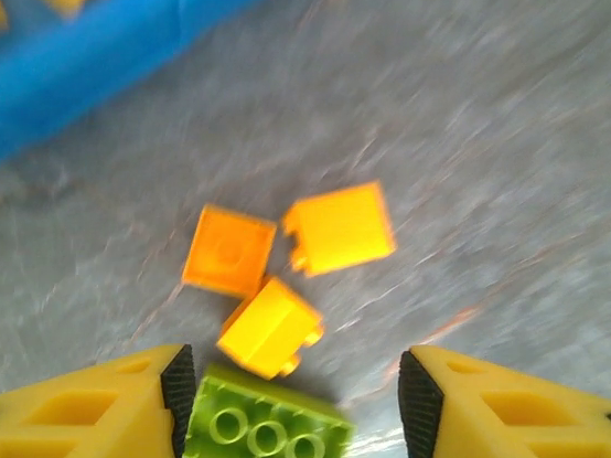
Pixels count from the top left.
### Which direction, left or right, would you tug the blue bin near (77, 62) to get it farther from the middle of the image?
left

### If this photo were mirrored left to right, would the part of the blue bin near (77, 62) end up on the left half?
no

